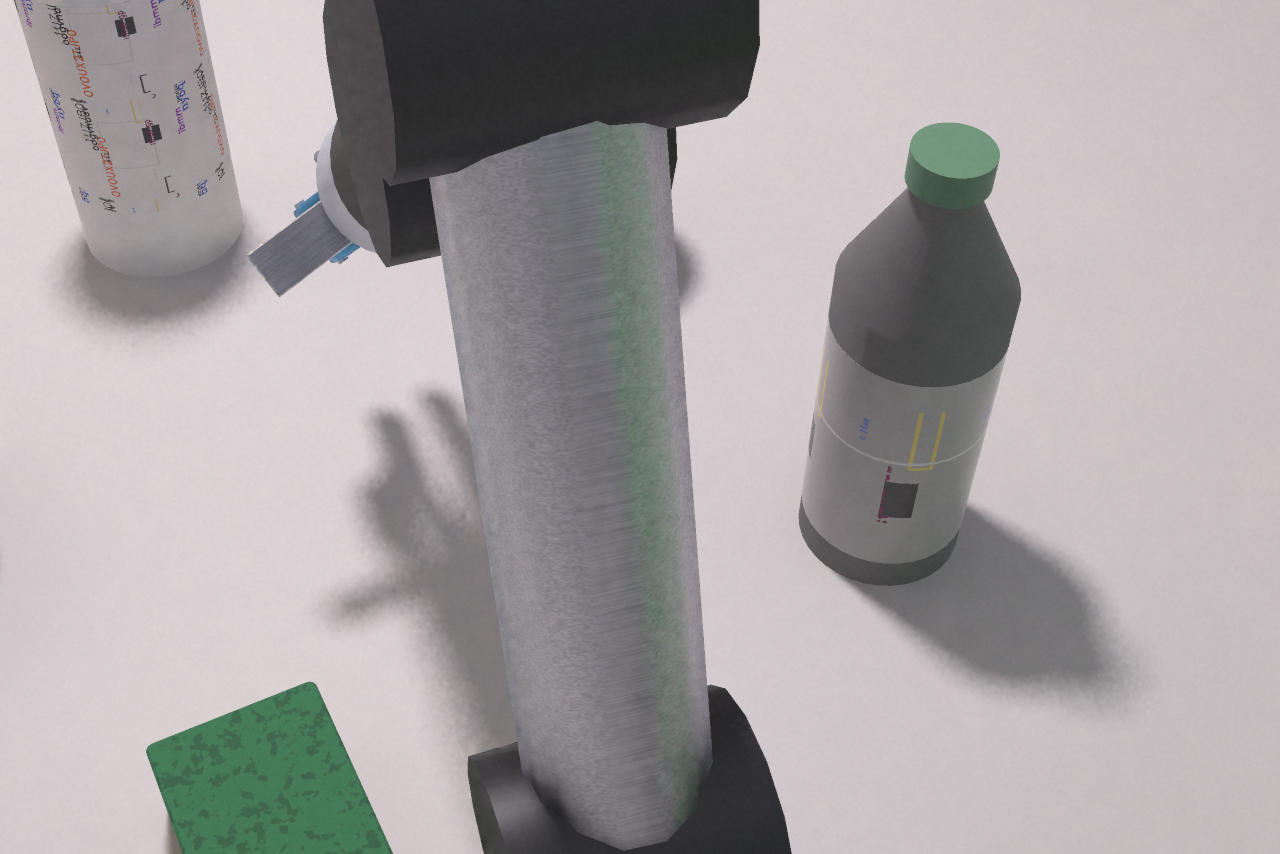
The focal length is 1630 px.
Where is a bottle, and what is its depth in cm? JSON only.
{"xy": [910, 367], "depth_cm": 57.6}
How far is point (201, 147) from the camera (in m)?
0.749
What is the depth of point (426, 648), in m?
0.644
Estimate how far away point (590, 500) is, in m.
0.364
